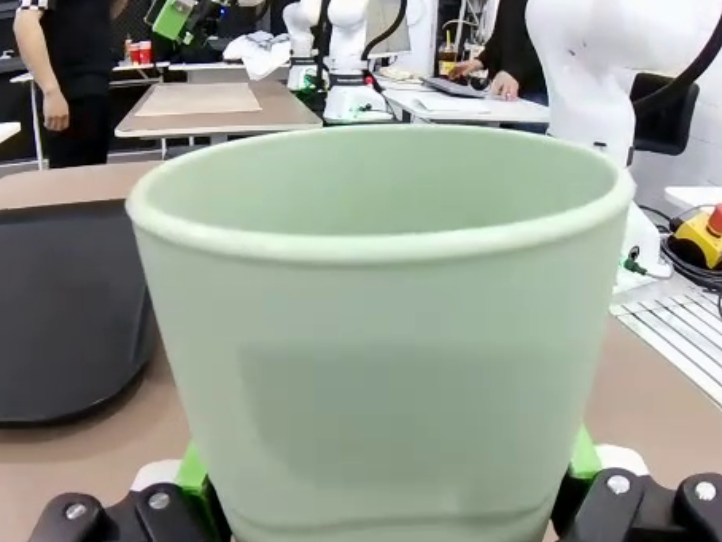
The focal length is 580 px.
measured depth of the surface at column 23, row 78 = 133 inches
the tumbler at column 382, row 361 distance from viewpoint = 3 inches
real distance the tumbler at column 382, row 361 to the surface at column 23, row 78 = 168 inches
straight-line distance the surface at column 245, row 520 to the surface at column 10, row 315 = 13 inches
